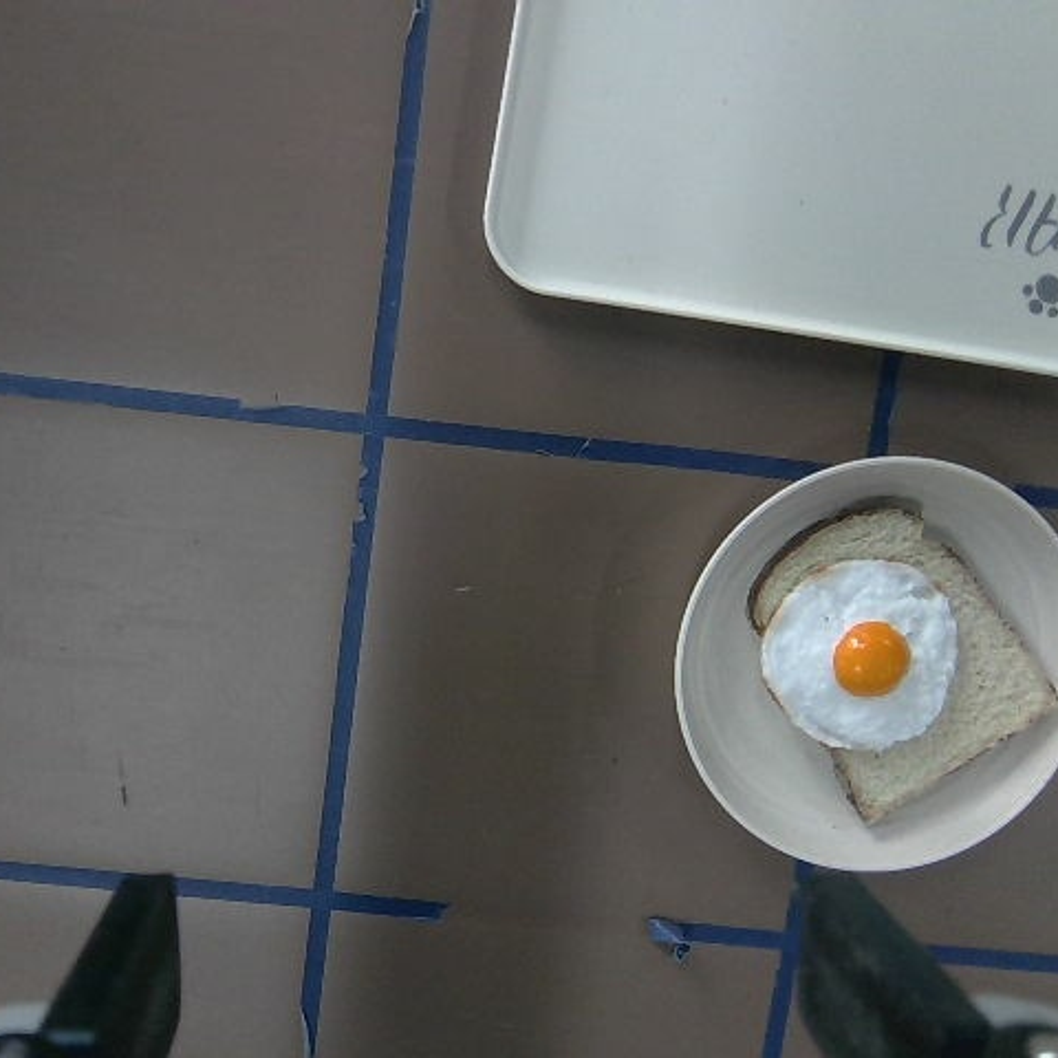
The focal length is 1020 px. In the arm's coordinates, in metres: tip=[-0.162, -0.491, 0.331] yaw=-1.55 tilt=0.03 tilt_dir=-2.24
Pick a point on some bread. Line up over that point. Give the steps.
Bread: at (999, 695)
Going straight down, the gripper lands at: (412, 566)
Gap right in the picture ≈ 0.279 m
Gap up in the picture ≈ -0.063 m
Picture right, in the arm's axes = (cos(yaw), sin(yaw)) = (cos(-1.55), sin(-1.55)) = (0.021, -1.000)
Picture up, in the arm's axes = (-sin(yaw), cos(yaw)) = (1.000, 0.021)
Move = gap right · picture right + gap up · picture up = 0.279 · (0.021, -1.000) + (-0.063) · (1.000, 0.021) = (-0.057, -0.280) m
Target = tip + move = (-0.162, -0.491) + (-0.057, -0.280) = (-0.219, -0.771) m
Length of the move = √((-0.057)² + (-0.280)²) = 0.286 m
Already lined up (within 0.02 m)? 0.286 ≥ 0.02, so no
